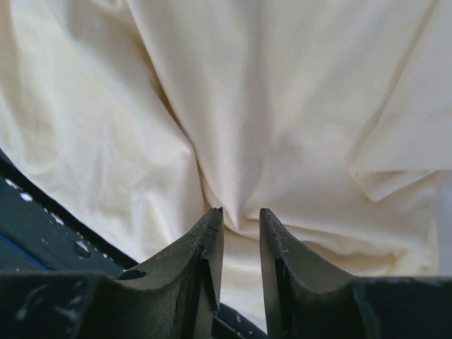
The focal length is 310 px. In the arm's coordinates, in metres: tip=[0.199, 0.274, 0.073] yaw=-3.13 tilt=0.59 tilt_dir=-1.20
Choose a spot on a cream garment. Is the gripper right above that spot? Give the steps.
Cream garment: at (167, 109)
Spot straight below the gripper: (259, 178)
Offset right in the image ≈ -0.053 m
Offset up in the image ≈ 0.044 m
Image right, in the arm's axes = (cos(yaw), sin(yaw)) = (cos(-3.13), sin(-3.13)) = (-1.000, -0.012)
Image up, in the arm's axes = (-sin(yaw), cos(yaw)) = (0.012, -1.000)
Move = offset right × image right + offset up × image up = -0.053 × (-1.000, -0.012) + 0.044 × (0.012, -1.000) = (0.054, -0.043) m
New position = tip + move = (0.199, 0.274) + (0.054, -0.043) = (0.253, 0.231) m
Distance to move = √(0.054² + (-0.043)²) = 0.069 m
Lined up (within 0.02 m)? 0.069 ≥ 0.02, so no
